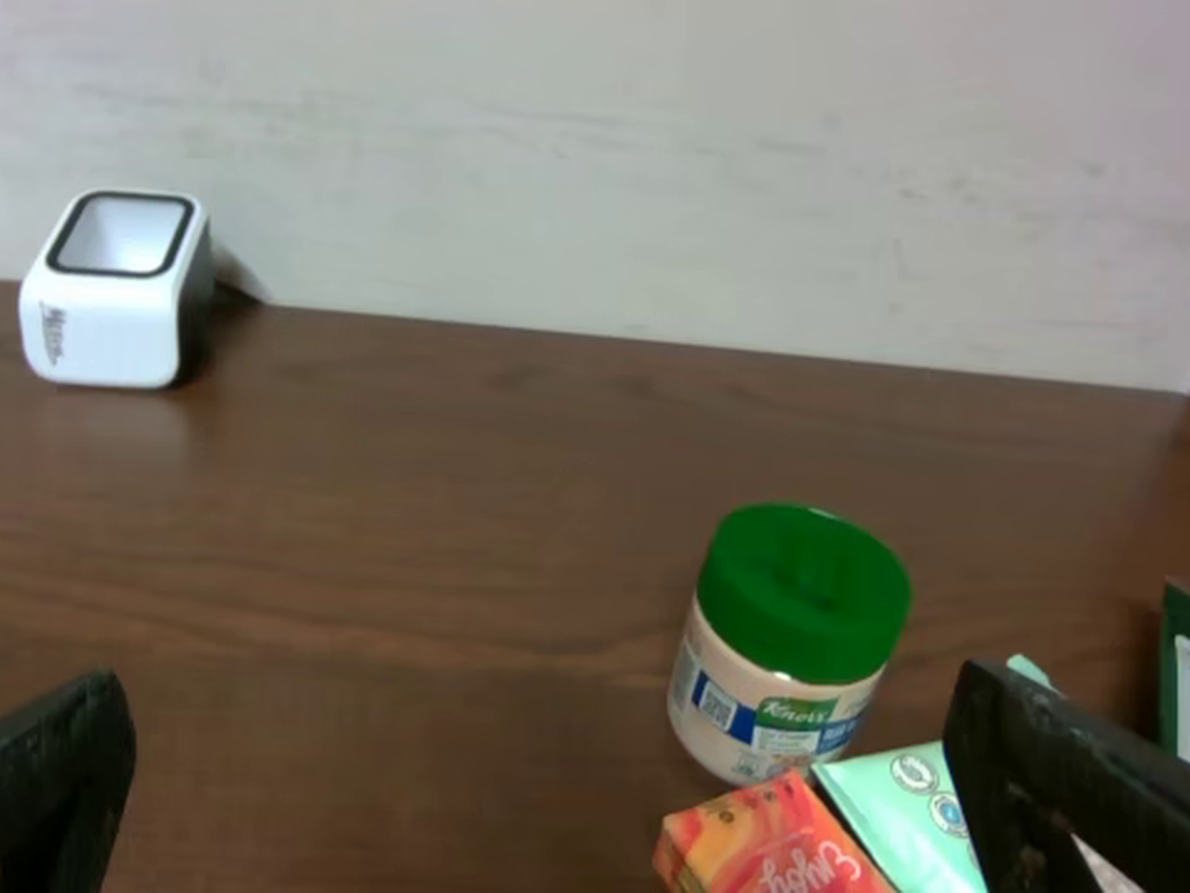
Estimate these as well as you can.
Q1. What distance separates the jar located at (806,594) from the orange box located at (762,842), in m? Number only.
A1. 0.075

Q2. How long would the jar be if I held it up to a ruler, in m? Number only.
A2. 0.099

Q3. What depth would a depth sensor at the camera report for the orange box, in m? Number only.
A3. 0.235

Q4. Before I do anything, I need to know how wide the jar is. (Unit: m) Number only.
A4. 0.061

